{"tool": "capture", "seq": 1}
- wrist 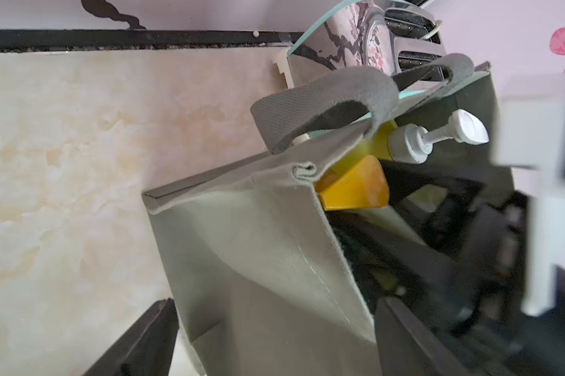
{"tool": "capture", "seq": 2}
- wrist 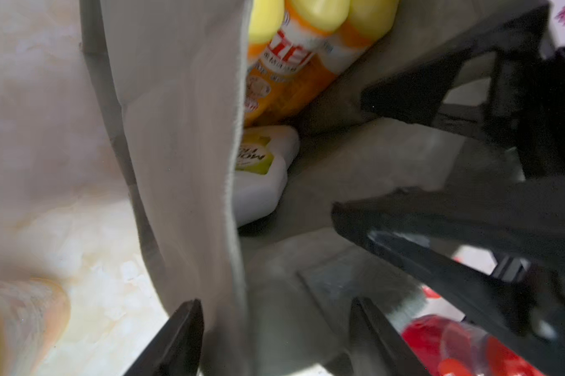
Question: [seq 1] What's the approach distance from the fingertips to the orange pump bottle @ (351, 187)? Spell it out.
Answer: Nine centimetres.

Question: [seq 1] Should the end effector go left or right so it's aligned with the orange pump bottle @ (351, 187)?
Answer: Right.

